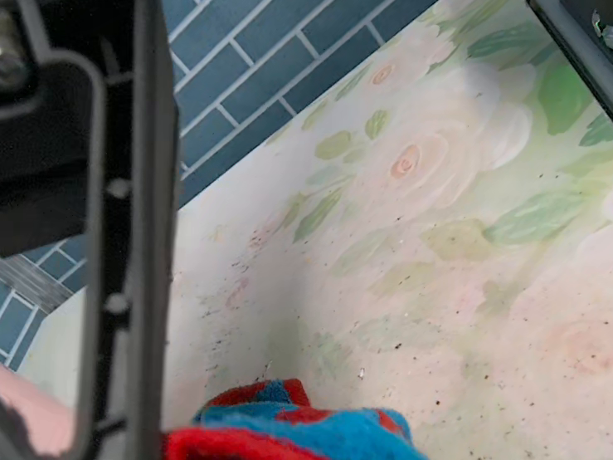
Input: What's the range from the camera to pixel (500, 266)? Use a full sentence.
Output: The distance from the camera to pixel (500, 266) comes out to 10.5 inches.
Input: Could you tell me how far apart pixel (500, 266) and pixel (262, 373) really are? Use a full sentence.
Output: The segment joining pixel (500, 266) and pixel (262, 373) has a length of 6.0 inches.
Input: Figure out whether pixel (557, 354) or pixel (498, 296) is nearer the camera. Use a full sentence.
Output: Of pixel (498, 296) and pixel (557, 354), the one in front from the camera's view is pixel (557, 354).
Input: Say the depth of pixel (262, 373). Use a full sentence.
Output: The estimated depth of pixel (262, 373) from the camera is 13.1 inches.
Input: Please verify whether the lens is less than 4 inches from pixel (555, 393). Answer yes or no.
Output: no
Input: Next, the distance between pixel (498, 296) and pixel (555, 393). Use a full sentence.
Output: distance from pixel (498, 296) to pixel (555, 393) is roughly 2.2 inches
Input: Report the depth value at pixel (612, 447). Use a full sentence.
Output: In camera coordinates, pixel (612, 447) has a depth of 7.2 inches.
Input: Depth to pixel (518, 433), please. Use a full sentence.
Output: The distance from the camera to pixel (518, 433) is 8.1 inches.
